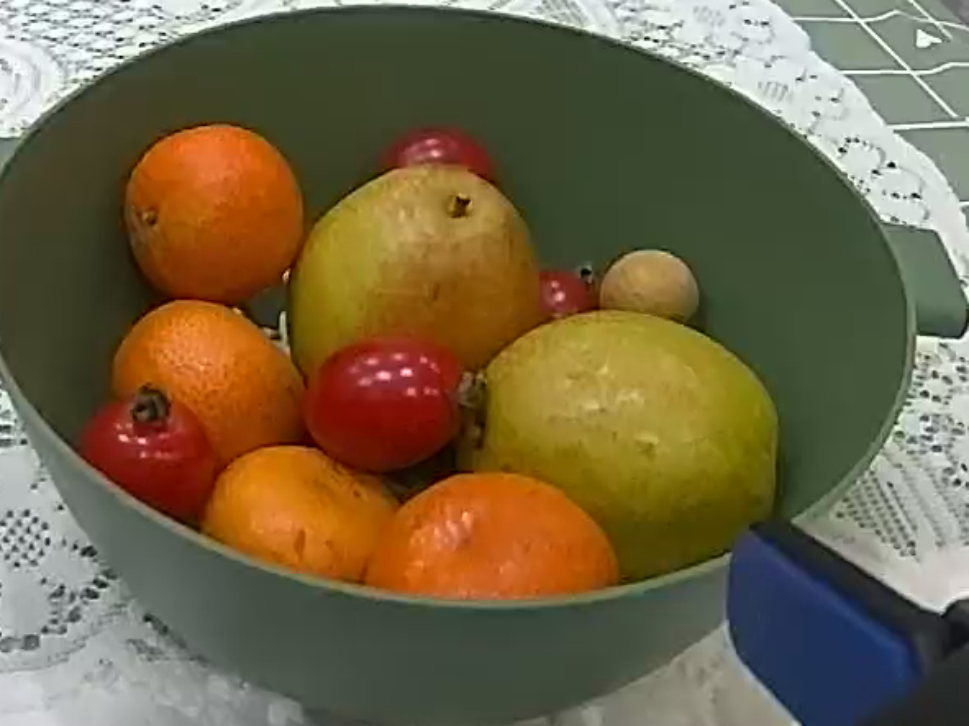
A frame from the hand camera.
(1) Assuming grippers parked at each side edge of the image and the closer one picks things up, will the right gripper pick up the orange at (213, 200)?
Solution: No
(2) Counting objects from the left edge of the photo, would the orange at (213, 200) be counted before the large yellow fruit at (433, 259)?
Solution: Yes
